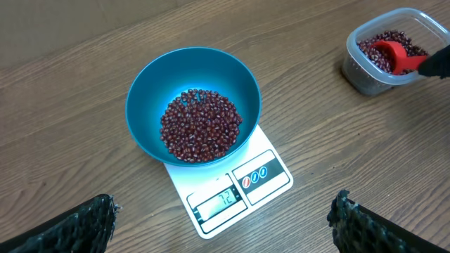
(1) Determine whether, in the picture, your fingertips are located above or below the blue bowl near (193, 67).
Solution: Below.
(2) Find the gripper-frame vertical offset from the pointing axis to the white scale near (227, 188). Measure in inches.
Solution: 5.8 inches down.
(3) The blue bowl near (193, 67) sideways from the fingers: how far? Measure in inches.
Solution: 1.9 inches to the left.
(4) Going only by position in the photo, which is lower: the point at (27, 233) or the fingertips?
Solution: The point at (27, 233).
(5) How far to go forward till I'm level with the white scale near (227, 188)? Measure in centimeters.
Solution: 17.8 centimeters.
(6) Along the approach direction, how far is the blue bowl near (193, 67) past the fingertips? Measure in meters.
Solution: 0.271 meters.
